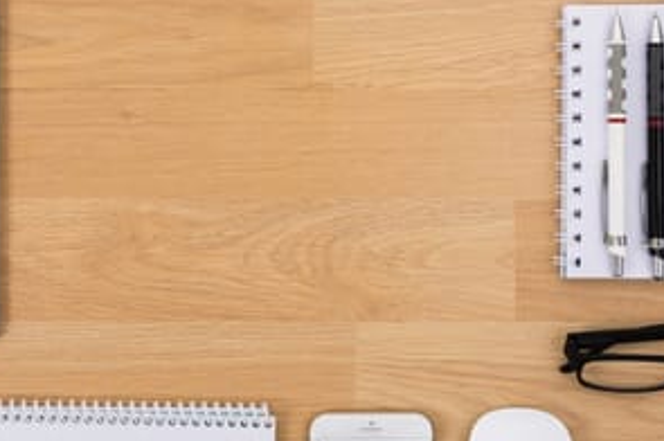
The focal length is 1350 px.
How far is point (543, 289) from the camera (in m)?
0.739
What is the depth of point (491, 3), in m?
0.737
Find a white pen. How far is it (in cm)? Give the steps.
Pixel: (615, 151)
Edges: (615, 275), (617, 14)
Apparent size = sqrt((617 - 615)^2 + (275 - 14)^2) = 261 px
Real size: about 14.0 cm
Depth = focal length * real size / apparent size = 1350 * 14.0 / 261 = 72.4 cm
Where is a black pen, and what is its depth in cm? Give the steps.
Pixel: (656, 149)
Edges: (656, 14), (658, 277)
Apparent size = sqrt((658 - 656)^2 + (277 - 14)^2) = 263 px
Real size: about 14.0 cm
Depth = focal length * real size / apparent size = 1350 * 14.0 / 263 = 71.9 cm
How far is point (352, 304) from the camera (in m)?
0.740
